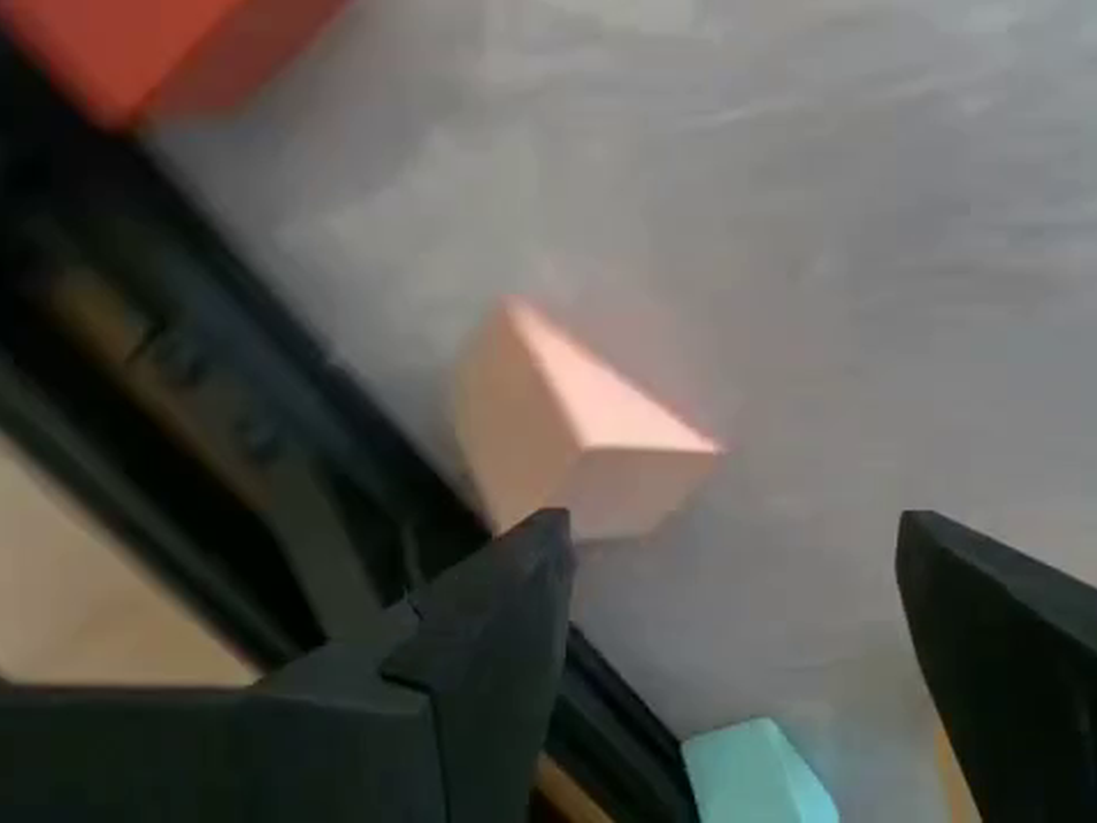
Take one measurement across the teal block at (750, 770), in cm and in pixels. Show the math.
Actual size: about 3.3 cm
Endpoints: (688, 770), (810, 770)
Size in pixels = 810 - 688 = 122 px
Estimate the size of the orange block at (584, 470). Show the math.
Actual size: about 5.5 cm
Endpoints: (457, 377), (658, 524)
Size in pixels = sqrt((658 - 457)^2 + (524 - 377)^2) = 249 px
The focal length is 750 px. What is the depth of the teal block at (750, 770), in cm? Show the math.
Depth = focal length * actual size / size in pixels = 750 * 3.3 / 122 = 20.3 cm
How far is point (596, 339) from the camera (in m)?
0.16
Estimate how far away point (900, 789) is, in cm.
21.4
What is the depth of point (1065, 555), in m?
0.17
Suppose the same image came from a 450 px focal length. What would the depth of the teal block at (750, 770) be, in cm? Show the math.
Depth = focal length * actual size / size in pixels = 450 * 3.3 / 122 = 12.2 cm
